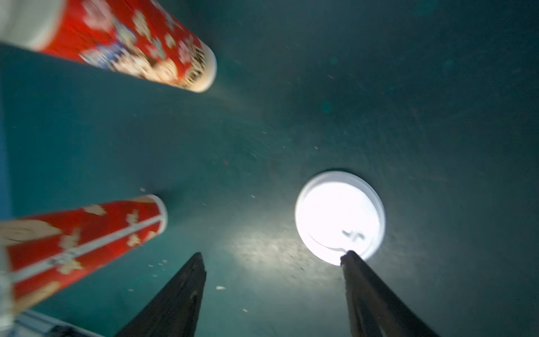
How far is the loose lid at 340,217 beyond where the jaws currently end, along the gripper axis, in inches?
3.3
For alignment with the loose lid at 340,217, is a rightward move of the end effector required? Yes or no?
Yes
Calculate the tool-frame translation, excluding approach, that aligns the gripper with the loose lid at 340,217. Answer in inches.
right: 2.8 and down: 1.8
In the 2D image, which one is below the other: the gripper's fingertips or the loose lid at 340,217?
The gripper's fingertips
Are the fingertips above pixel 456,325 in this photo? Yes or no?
Yes
